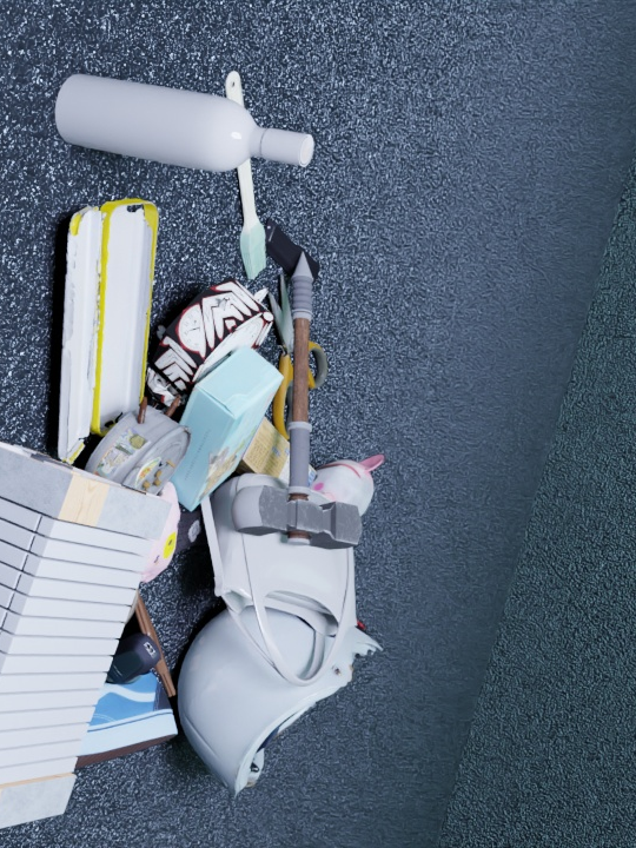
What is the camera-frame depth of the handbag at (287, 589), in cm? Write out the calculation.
Edges: (210, 494), (339, 648)
Physical size across the line of sight ≈ 21.0 cm
Size in the image = √((339 - 210)² + (648 - 494)²) = 201 px
Focal length ≈ 1080 px
Depth = focal length · physical size / size in the image = 1080 · 21.0 / 201 = 112.8 cm
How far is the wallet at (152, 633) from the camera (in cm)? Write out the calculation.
Edges: (136, 597), (175, 695)
Physical size across the line of sight ≈ 10.7 cm
Size in the image = √((175 - 136)² + (695 - 597)²) = 105 px
Depth = focal length · physical size / size in the image = 1080 · 10.7 / 105 = 110.1 cm
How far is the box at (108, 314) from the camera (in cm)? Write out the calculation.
Edges: (91, 207), (73, 463)
Physical size across the line of sight ≈ 21.3 cm
Size in the image = √((91 - 73)² + (463 - 207)²) = 257 px
Depth = focal length · physical size / size in the image = 1080 · 21.3 / 257 = 89.5 cm
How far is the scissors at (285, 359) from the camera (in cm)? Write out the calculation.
Edges: (285, 276), (284, 440)
Physical size across the line of sight ≈ 19.0 cm
Size in the image = √((285 - 284)² + (440 - 276)²) = 164 px
Depth = focal length · physical size / size in the image = 1080 · 19.0 / 164 = 125.1 cm
